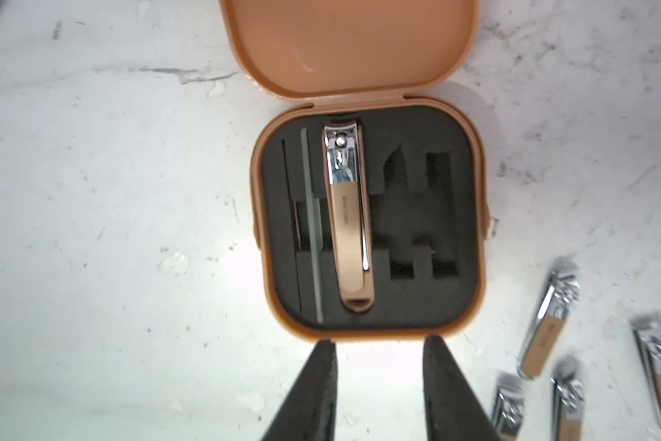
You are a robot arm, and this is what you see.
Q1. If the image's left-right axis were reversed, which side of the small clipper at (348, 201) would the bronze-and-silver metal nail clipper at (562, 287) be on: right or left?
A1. Left

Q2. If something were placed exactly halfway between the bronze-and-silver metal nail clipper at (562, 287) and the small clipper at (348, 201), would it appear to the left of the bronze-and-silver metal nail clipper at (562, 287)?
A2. Yes

